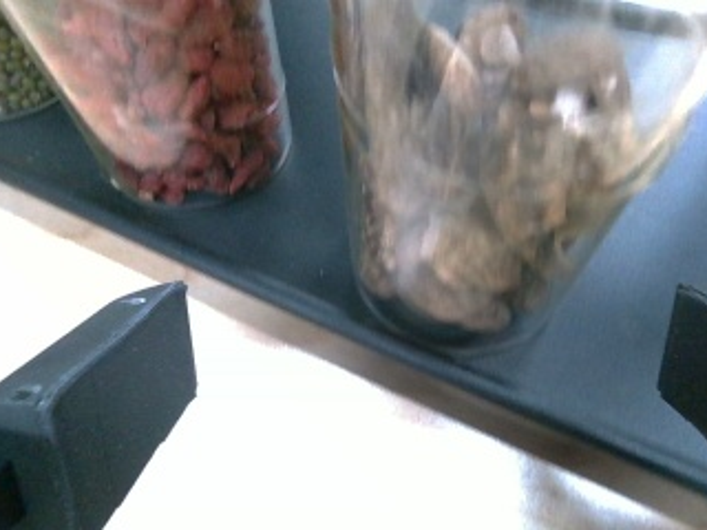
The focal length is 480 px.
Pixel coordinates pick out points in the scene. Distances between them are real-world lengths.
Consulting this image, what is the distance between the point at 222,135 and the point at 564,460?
0.132 metres

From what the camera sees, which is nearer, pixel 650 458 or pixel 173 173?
pixel 650 458

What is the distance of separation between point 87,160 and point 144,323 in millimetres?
128

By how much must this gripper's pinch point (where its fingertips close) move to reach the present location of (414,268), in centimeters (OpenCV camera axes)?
(-0.2, -0.6, 0.2)

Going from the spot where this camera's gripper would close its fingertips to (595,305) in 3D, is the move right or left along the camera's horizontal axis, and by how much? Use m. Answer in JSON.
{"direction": "right", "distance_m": 0.056}

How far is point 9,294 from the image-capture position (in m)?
0.162

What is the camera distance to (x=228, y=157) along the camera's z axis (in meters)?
0.150

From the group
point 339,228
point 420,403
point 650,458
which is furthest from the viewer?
point 339,228

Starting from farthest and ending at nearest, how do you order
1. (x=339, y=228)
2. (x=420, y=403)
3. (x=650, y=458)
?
(x=339, y=228), (x=420, y=403), (x=650, y=458)

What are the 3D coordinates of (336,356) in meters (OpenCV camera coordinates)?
(-0.005, 0.027, 0.145)

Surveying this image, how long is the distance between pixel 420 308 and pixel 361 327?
0.020 metres

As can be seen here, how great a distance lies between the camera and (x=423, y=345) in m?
0.130

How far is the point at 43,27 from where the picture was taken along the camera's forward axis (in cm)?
11.7

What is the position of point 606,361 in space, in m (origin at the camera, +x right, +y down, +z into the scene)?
(0.071, 0.027, 0.129)

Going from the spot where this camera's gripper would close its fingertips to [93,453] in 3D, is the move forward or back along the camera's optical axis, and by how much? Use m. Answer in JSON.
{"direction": "back", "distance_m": 0.048}

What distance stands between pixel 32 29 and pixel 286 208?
0.258 feet

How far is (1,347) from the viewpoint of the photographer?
0.500 feet

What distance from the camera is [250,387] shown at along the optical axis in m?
0.141

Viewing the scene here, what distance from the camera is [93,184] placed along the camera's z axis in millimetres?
169

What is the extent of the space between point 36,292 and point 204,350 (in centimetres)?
6.2

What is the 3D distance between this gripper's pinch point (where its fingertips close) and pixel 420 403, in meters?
0.041

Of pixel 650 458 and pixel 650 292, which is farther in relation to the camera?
pixel 650 292

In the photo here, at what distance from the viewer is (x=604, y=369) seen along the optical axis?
12.8cm

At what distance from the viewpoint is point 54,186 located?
0.164 metres

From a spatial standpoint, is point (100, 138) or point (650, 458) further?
point (100, 138)

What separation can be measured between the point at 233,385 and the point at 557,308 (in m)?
0.097

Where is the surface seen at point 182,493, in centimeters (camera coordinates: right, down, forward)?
(-4.4, 6.0, 12.8)
